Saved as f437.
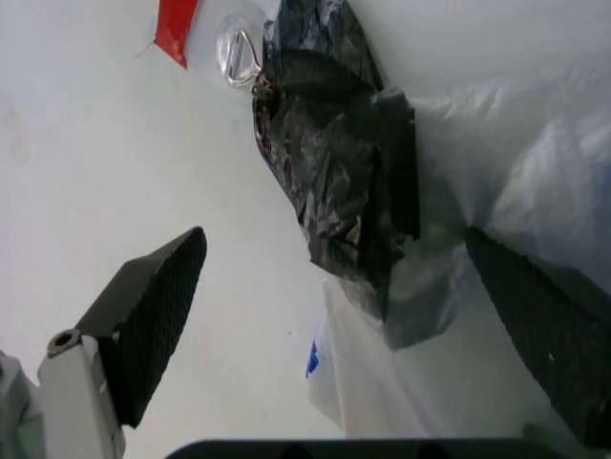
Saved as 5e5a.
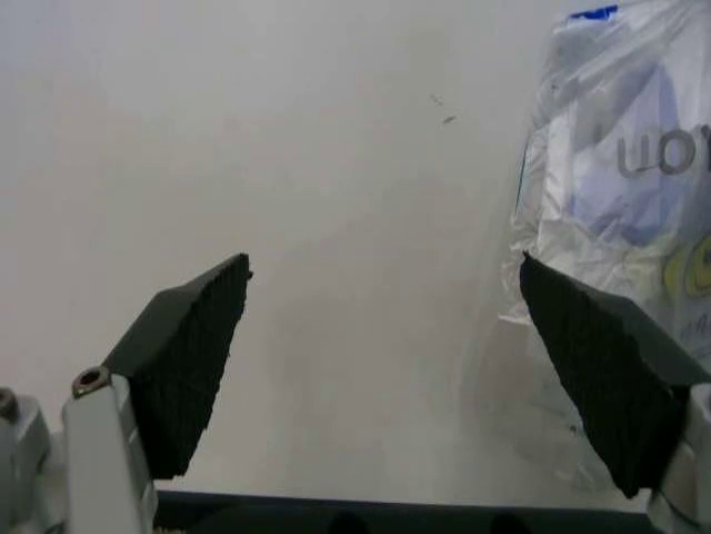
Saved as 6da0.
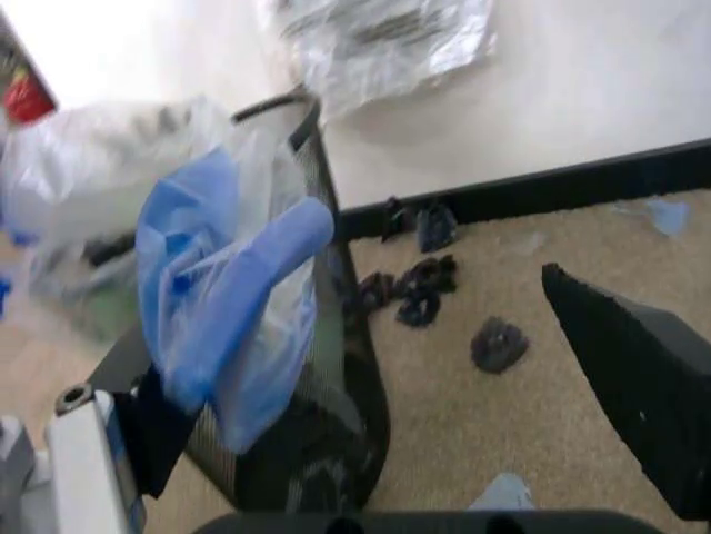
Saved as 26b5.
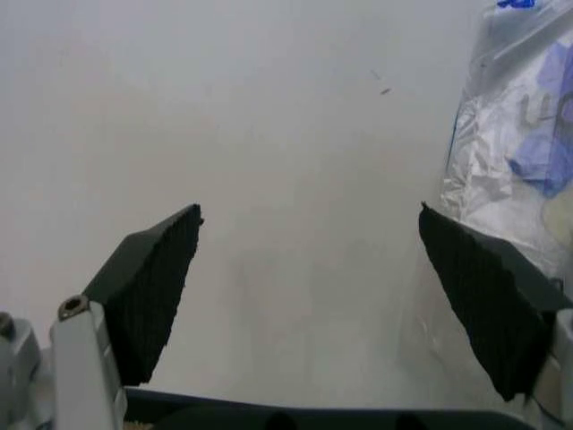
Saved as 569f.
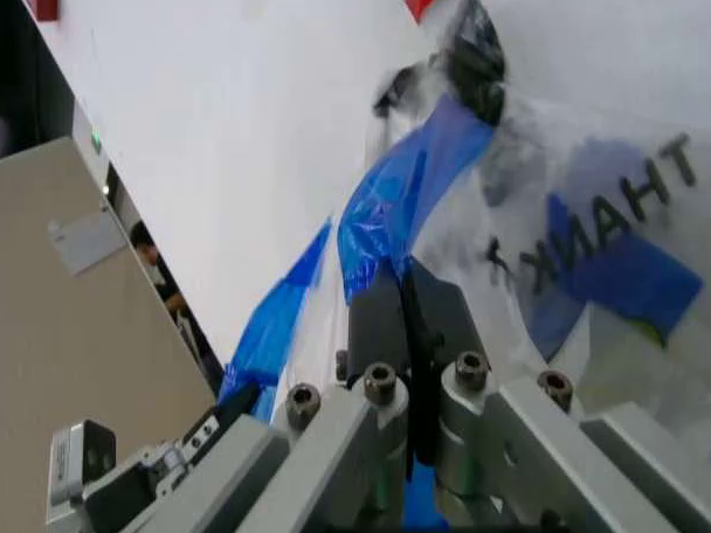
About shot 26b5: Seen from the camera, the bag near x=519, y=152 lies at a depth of 32 cm.
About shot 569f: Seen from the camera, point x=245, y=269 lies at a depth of 72 cm.
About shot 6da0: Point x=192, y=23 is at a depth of 60 cm.
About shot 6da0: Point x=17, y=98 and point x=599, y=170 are 117 cm apart.
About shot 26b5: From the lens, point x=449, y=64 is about 33 cm away.
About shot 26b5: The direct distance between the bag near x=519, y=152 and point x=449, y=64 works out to 11 cm.
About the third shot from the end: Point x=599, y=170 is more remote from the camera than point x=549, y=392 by 11 cm.
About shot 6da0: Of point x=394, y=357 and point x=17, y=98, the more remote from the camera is point x=17, y=98.
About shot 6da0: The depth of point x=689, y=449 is 7 cm.
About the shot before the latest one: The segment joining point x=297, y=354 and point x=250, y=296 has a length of 11 cm.
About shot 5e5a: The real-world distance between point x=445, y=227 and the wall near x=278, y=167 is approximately 18 cm.
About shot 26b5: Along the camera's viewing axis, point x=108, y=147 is 35 cm out.
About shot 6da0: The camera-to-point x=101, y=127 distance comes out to 20 cm.
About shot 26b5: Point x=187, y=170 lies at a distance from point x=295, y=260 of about 17 cm.
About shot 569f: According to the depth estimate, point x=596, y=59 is 32 cm from the camera.
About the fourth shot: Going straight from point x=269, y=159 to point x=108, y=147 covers 20 cm.
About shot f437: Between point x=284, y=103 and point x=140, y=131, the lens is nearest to point x=284, y=103.
